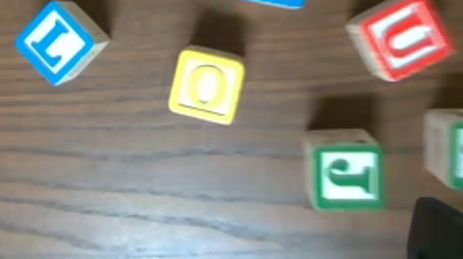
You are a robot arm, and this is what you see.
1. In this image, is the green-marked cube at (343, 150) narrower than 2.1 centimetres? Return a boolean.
false
